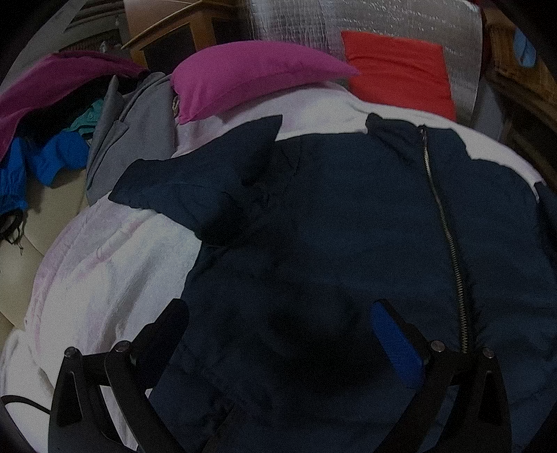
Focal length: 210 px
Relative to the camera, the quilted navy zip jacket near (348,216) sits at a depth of 19.6 cm.
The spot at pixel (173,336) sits 8.6 cm from the camera.
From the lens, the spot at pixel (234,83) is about 31.1 cm away.
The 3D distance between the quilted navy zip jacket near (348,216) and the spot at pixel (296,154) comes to 11.8 cm.
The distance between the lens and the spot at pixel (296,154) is 26.1 cm.
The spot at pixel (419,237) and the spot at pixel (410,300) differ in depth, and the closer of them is the spot at pixel (410,300).
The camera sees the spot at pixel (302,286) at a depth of 15.8 cm.
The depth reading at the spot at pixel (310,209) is 20.8 cm.
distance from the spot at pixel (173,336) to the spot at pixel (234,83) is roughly 40.2 cm
